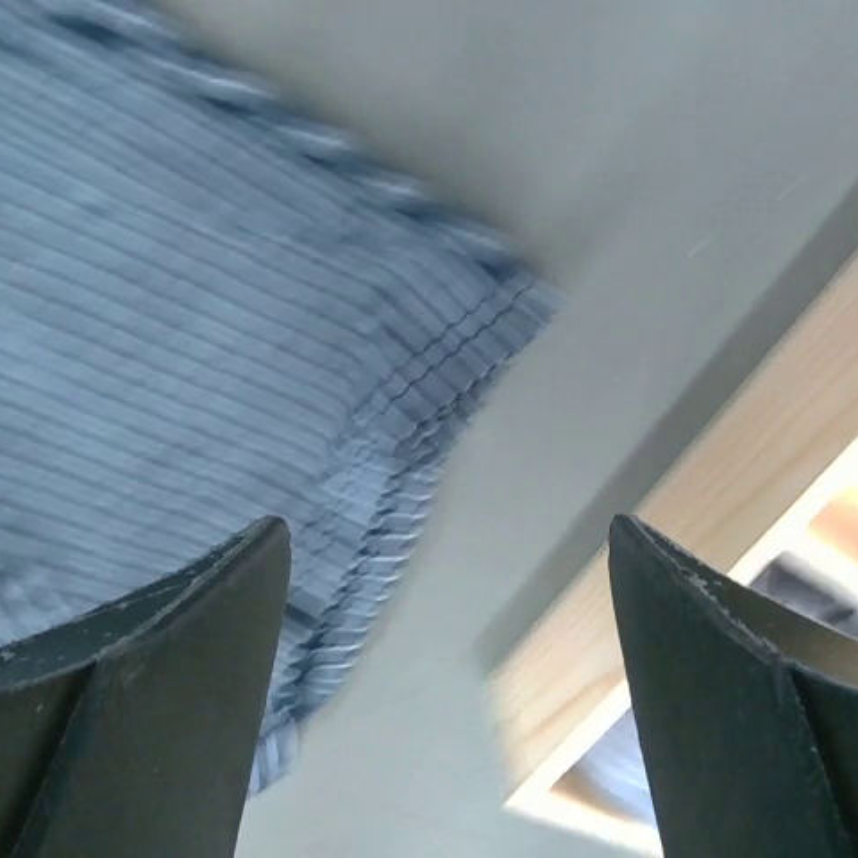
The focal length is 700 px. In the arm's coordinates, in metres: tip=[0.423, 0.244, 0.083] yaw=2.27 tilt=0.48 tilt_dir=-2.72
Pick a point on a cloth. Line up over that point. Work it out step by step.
Cloth: pixel (183, 322)
Going straight down, the gripper lands at: (421, 420)
Error right in the picture ~ -0.062 m
Error up in the picture ~ 0.030 m
Picture right, in the arm's axes = (cos(yaw), sin(yaw)) = (cos(2.27), sin(2.27)) = (-0.644, 0.765)
Picture up, in the arm's axes = (-sin(yaw), cos(yaw)) = (-0.765, -0.644)
Move = error right * picture right + error up * picture up = -0.062 * (-0.644, 0.765) + 0.030 * (-0.765, -0.644) = (0.017, -0.067) m
Goal = tip + move = (0.423, 0.244) + (0.017, -0.067) = (0.440, 0.177) m
Distance to move = sqrt(0.017**2 + (-0.067)**2) = 0.069 m
Lined up already (within 0.02 m)? 0.069 >= 0.02, so no
